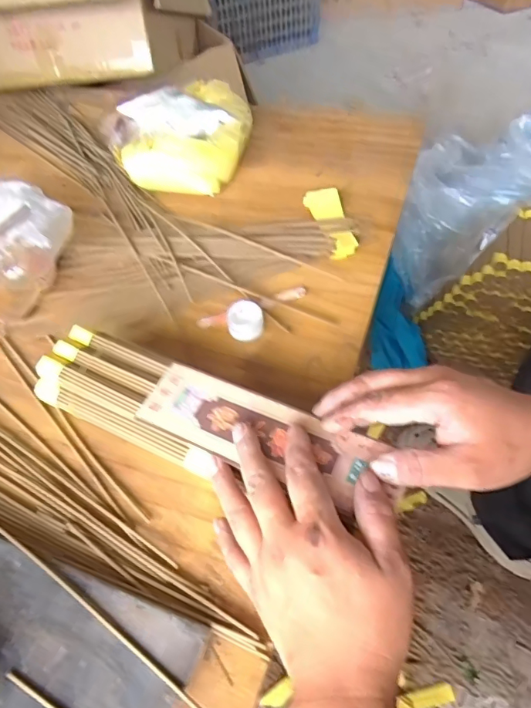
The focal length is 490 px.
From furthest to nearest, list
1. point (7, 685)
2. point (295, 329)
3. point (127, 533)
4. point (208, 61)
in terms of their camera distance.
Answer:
point (208, 61), point (295, 329), point (127, 533), point (7, 685)

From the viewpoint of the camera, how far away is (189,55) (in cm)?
102.9

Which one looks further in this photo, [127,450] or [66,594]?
[127,450]

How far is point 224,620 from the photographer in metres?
0.345

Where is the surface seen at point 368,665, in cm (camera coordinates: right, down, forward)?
(5.6, 17.0, 26.7)

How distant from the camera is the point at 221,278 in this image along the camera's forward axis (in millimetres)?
550

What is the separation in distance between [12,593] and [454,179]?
810 millimetres

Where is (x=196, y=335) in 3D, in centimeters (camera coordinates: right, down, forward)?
(-7.3, -1.9, 51.8)

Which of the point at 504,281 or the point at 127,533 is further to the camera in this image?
the point at 504,281

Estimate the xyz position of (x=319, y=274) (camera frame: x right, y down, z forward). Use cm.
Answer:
(6.1, -8.8, 54.7)

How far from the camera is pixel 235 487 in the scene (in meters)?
0.352

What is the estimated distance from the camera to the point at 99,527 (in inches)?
15.60

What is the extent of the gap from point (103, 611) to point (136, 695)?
0.058m

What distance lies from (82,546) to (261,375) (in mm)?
213

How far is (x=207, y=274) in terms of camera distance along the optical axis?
552 millimetres

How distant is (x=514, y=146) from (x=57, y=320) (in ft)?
2.535

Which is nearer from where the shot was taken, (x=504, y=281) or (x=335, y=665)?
(x=335, y=665)

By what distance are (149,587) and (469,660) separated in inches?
21.61

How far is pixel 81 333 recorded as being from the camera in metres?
0.454

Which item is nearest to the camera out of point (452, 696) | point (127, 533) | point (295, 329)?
point (127, 533)

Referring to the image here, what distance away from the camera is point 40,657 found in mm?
330

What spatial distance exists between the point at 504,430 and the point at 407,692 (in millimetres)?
531

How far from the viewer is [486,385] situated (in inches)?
13.57
